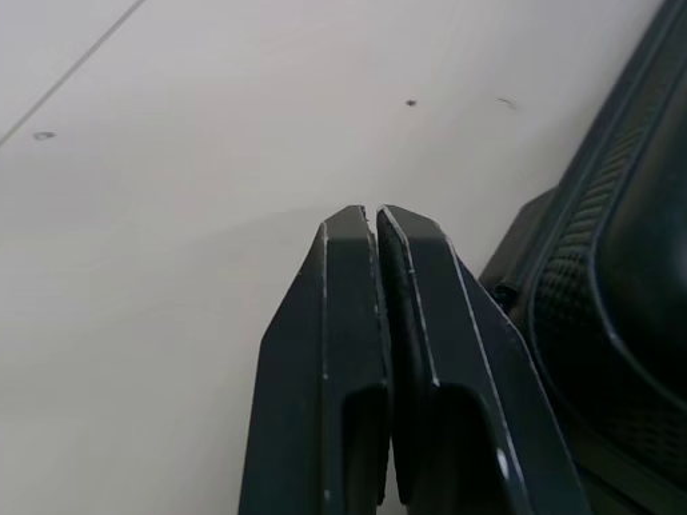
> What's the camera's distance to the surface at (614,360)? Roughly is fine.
7 cm
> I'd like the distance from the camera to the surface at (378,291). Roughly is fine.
7 cm
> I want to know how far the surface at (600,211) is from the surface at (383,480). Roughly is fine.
5 cm
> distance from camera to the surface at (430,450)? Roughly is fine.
6 cm
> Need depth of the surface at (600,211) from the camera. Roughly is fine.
8 cm
